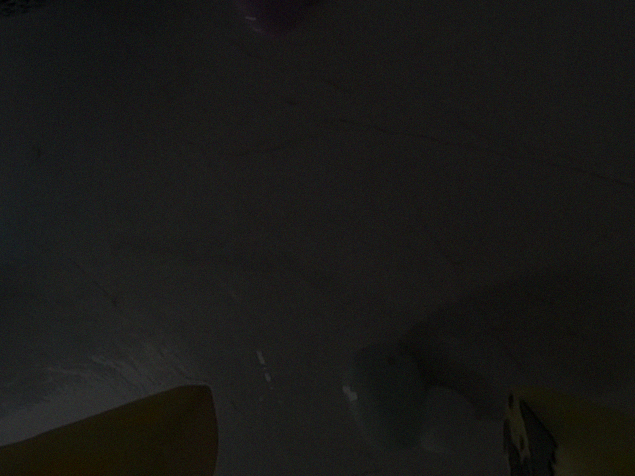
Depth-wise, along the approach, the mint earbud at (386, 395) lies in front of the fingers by 0.016 meters.
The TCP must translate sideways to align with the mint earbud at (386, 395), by 0.006 meters to the right.
